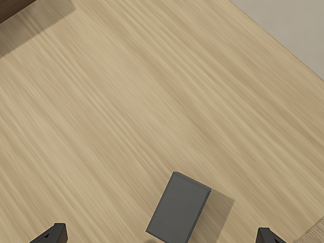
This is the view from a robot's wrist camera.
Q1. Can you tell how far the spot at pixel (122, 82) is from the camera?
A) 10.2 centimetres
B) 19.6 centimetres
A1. B) 19.6 centimetres

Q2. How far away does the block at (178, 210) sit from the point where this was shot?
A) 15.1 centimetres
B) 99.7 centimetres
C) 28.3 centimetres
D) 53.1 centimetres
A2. A) 15.1 centimetres

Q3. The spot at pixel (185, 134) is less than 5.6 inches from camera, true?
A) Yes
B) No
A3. B) No

